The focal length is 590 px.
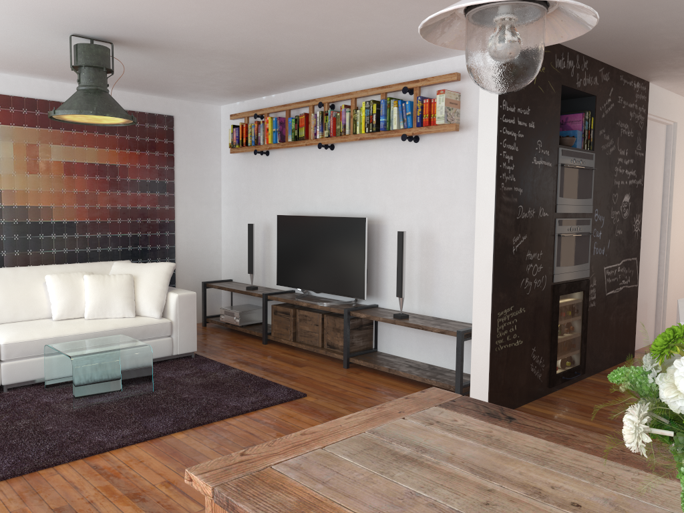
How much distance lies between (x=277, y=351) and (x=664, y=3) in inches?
158

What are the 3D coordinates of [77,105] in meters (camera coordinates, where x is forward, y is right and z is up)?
(3.93, -1.75, 1.00)

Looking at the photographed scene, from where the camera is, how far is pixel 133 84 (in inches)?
224

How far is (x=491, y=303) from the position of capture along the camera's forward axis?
12.3 feet

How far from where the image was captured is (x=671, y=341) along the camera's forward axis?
990 millimetres

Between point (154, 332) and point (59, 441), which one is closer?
point (59, 441)

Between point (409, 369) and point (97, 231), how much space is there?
3459 mm

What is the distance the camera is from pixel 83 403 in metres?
3.91

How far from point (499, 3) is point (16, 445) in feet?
11.0

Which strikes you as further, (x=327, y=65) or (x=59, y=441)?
(x=327, y=65)

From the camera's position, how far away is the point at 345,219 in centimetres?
517

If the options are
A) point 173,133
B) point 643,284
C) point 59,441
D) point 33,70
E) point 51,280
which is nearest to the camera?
point 59,441

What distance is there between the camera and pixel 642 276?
576 cm

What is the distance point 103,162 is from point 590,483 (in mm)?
5663

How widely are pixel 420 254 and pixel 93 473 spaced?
2869 millimetres

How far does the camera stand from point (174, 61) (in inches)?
188

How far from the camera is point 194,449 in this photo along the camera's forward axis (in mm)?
3294

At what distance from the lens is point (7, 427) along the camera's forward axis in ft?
11.6

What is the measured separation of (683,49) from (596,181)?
3.54 ft

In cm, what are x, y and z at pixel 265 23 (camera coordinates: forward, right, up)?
(373, -48, 147)

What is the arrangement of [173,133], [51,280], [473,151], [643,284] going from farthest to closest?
[173,133] → [643,284] → [51,280] → [473,151]

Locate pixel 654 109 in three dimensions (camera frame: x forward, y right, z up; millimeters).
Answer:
(5437, 2866, 1352)

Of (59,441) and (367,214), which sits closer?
(59,441)
